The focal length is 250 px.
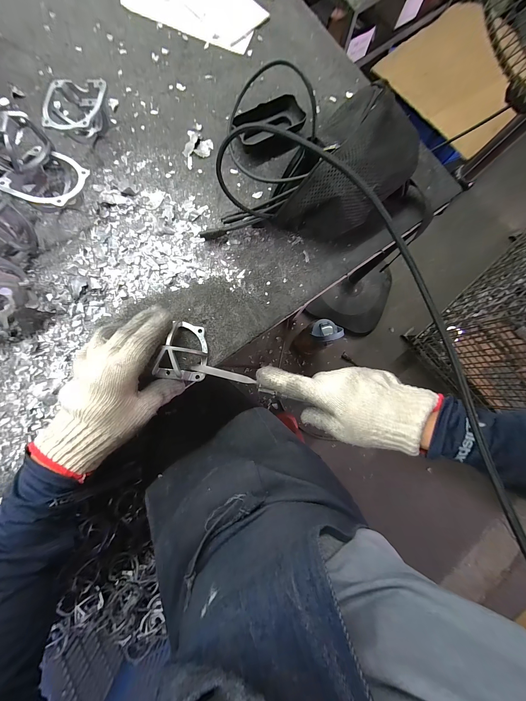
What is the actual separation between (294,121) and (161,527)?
67.9cm

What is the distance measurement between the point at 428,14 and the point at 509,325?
1406 millimetres

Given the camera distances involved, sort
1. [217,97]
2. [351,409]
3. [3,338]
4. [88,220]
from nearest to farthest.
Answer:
[351,409] < [3,338] < [88,220] < [217,97]

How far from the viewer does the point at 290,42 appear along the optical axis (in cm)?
41.9

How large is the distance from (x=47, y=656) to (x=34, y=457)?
35.19 inches

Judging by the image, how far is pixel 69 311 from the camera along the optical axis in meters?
0.331

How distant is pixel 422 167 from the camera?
40.6cm

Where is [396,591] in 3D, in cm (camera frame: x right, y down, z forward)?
(12.4, 22.4, 22.8)

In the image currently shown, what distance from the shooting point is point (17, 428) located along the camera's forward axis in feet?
1.010

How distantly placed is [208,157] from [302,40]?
28.4cm

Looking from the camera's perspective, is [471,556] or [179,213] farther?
[471,556]

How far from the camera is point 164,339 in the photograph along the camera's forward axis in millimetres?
289

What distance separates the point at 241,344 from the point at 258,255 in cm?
13.4

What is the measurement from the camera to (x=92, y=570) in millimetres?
735

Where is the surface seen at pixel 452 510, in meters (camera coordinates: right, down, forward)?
(0.924, 0.782, 1.200)

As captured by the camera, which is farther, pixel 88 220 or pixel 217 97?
pixel 217 97

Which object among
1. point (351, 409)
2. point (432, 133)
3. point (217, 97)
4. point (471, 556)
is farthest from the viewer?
point (471, 556)

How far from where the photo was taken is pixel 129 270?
0.344 metres

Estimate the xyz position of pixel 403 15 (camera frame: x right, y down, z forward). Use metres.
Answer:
(0.602, -1.436, 1.052)

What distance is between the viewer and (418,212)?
389 mm

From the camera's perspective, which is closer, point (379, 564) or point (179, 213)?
point (379, 564)

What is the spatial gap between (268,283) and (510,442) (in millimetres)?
313

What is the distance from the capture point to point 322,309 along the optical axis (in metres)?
1.129
